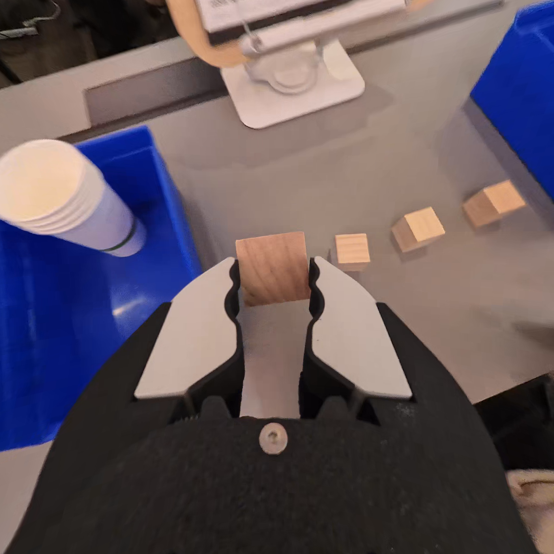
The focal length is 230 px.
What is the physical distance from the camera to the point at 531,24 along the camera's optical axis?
32.0 cm

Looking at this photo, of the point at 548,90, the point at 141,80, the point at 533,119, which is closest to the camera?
the point at 548,90

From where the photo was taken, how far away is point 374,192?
0.354 meters

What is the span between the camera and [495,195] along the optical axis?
0.303 metres

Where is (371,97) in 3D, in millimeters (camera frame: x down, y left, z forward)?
(-311, -163, 402)

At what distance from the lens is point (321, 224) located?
343 millimetres

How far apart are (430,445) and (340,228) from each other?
0.314 m

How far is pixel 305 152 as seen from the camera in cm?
37.7

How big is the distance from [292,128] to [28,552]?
1.525ft

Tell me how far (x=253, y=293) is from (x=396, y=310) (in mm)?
248

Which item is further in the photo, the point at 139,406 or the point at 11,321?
the point at 11,321

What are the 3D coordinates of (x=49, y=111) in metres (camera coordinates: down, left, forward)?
(-0.298, 0.410, 0.419)

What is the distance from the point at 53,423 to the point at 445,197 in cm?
57.0

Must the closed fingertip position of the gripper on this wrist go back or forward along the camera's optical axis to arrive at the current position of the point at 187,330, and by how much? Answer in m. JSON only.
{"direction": "back", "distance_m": 0.063}

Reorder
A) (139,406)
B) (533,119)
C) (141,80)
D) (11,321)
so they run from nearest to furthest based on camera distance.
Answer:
(139,406), (11,321), (533,119), (141,80)

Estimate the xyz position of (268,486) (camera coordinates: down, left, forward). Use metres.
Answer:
(0.038, 0.002, 0.042)

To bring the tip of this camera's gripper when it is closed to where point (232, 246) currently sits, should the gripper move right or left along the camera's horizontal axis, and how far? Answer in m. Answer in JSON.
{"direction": "left", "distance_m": 0.064}

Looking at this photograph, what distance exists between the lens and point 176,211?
260 mm

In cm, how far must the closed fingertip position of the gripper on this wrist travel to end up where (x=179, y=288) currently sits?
22.7

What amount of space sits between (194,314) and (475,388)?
354 mm

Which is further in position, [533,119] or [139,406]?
[533,119]

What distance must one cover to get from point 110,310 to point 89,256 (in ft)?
0.297

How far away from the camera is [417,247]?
327 mm

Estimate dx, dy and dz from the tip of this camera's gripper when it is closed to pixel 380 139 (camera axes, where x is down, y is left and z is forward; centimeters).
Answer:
(-21.5, -17.0, 23.5)

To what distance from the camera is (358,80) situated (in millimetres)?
407

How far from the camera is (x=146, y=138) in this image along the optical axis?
283 millimetres
